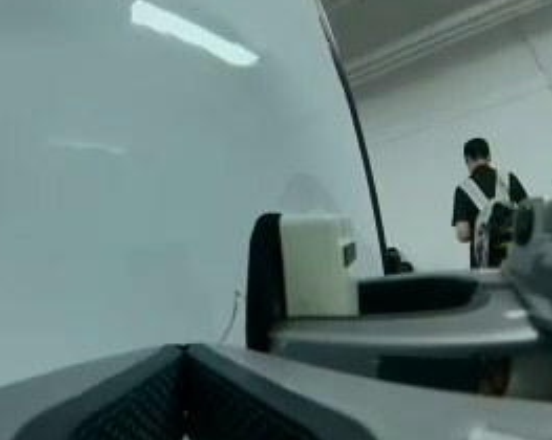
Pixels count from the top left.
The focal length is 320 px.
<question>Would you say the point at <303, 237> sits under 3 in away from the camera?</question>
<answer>nope</answer>
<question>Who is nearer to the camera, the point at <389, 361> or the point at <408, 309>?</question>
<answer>point at <389, 361></answer>
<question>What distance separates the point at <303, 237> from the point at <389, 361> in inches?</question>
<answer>2.3</answer>
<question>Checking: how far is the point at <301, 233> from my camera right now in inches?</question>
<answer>5.5</answer>
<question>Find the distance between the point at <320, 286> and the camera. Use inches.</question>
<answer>5.5</answer>
